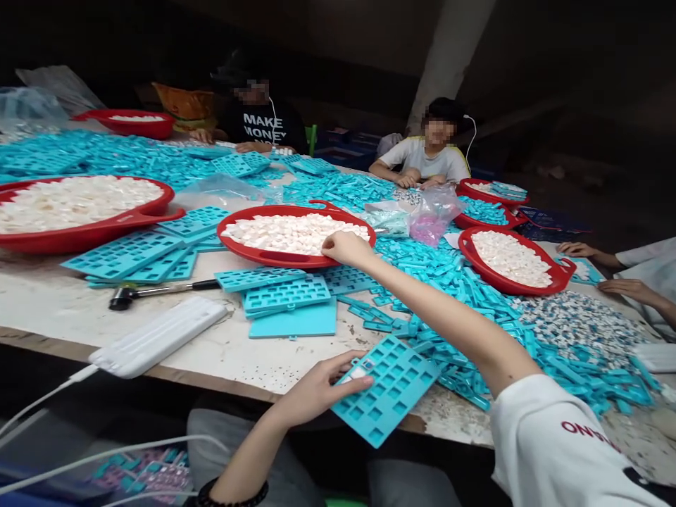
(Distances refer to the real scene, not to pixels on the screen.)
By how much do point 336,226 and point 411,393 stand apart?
17.74 inches

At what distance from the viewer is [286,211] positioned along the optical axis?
610mm

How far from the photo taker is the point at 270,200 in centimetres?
81.6

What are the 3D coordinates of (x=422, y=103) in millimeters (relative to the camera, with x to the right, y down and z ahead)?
(789, -1875, 1992)

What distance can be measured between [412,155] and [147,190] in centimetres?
112.9

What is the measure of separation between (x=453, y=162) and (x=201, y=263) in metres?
1.254

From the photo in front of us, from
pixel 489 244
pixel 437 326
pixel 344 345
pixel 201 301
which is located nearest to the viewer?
pixel 437 326

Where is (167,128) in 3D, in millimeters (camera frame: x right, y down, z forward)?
(-782, -786, 1249)

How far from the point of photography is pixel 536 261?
52.1 centimetres

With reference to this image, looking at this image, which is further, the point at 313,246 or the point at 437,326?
the point at 313,246

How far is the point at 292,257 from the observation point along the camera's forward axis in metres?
0.443

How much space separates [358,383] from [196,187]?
0.897 meters

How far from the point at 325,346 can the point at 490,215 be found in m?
0.774

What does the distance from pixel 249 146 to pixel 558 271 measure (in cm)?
143.9

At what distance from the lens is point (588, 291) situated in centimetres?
54.2

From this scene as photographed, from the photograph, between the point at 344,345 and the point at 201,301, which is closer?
the point at 344,345

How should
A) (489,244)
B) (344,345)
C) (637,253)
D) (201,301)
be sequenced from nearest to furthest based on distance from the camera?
(344,345)
(201,301)
(489,244)
(637,253)

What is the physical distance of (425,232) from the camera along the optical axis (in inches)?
25.46

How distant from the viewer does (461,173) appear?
3.573ft

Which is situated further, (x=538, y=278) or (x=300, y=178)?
(x=300, y=178)

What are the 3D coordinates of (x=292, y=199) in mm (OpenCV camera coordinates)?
(-153, -256, 849)

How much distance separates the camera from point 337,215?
1.955 feet

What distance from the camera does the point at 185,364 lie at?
14.93 inches
